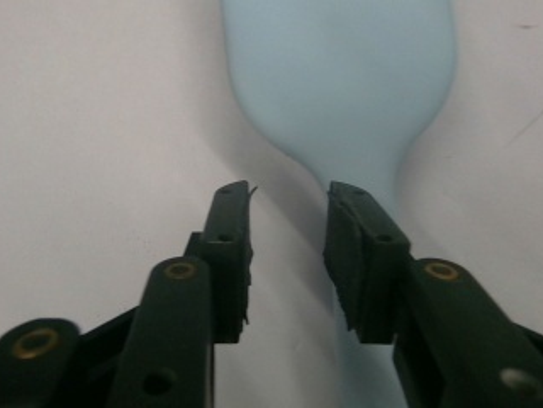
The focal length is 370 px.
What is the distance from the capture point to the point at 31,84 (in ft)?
0.53

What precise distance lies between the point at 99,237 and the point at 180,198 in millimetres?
38

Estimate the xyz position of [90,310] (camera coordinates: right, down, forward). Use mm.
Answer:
(-72, 42, 144)

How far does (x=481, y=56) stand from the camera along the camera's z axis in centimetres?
14.3

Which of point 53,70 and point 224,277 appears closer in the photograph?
point 224,277

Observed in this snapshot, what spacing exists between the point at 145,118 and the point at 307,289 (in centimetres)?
9.7

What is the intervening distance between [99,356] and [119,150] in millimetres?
108

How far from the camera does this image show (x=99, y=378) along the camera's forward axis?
0.06m

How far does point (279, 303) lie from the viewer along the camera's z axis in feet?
0.45

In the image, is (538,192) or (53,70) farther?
(53,70)

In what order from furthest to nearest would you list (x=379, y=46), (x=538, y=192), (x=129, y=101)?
(x=129, y=101), (x=538, y=192), (x=379, y=46)

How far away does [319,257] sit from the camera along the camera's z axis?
5.44 inches

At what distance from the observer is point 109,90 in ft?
0.52

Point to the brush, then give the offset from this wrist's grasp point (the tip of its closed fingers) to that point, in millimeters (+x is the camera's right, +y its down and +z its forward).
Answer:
(340, 77), offset (14, -41, -12)

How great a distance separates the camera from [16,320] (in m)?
0.15

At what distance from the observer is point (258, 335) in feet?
0.45

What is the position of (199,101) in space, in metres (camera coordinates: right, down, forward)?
(-0.030, -0.043, 0.153)

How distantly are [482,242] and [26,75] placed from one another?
0.663ft
